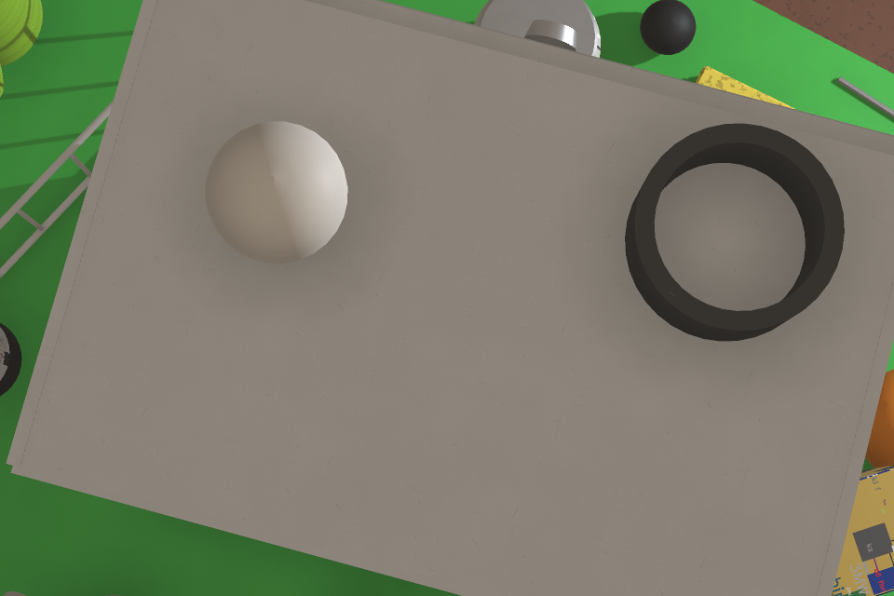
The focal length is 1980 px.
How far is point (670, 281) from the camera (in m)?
0.88
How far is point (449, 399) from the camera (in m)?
0.92
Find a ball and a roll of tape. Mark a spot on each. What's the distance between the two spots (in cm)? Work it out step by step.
Ball: pixel (277, 192), depth ≈ 86.8 cm
Roll of tape: pixel (792, 179), depth ≈ 90.9 cm
Difference in the image plane ≈ 23.3 cm
Depth difference = 90.9 − 86.8 = 4.1 cm
Total distance = √(difference in the image plane² + depth difference²) = √(23.3² + 4.1²) = 23.7 cm
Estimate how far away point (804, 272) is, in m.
0.91
